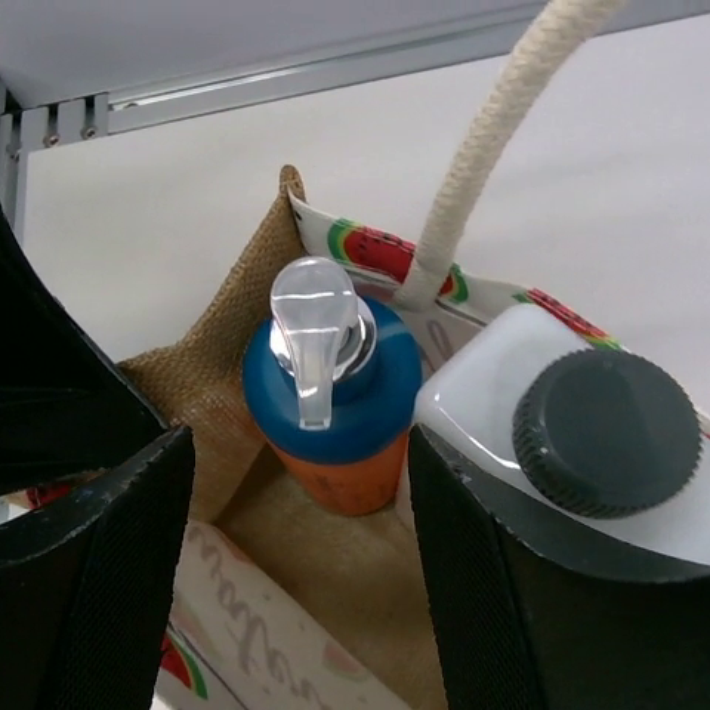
Is the white bottle near [582, 425] right of the gripper or left of it? Answer in a sentence. Answer: I'd say right.
Does the TCP fall short of the canvas bag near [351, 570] after 1 cm along its heading? Answer: yes
Is the separation between the blue-capped bottle near [315, 333] and the tool tip below 7.3 cm? Answer: yes
Give the horizontal offset in the image from the fingertips to the canvas bag. No need to be exact. Answer in a sentence. Answer: My estimate is 2 cm right.
